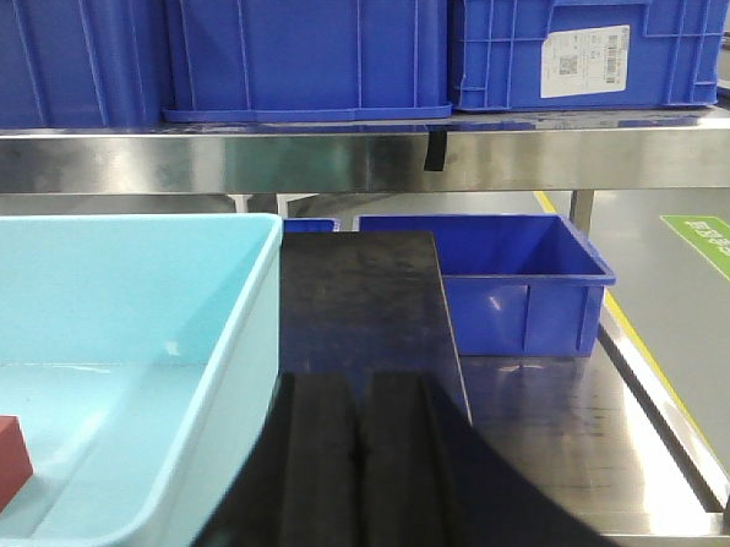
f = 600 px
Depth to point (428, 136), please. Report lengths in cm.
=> 56.7 cm.
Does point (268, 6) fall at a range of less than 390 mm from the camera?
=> No.
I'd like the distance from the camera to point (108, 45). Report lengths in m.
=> 0.609 m.
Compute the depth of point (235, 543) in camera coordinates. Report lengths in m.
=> 0.074 m.
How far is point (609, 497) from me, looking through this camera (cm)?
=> 86.9 cm.
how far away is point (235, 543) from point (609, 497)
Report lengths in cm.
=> 91.5 cm.
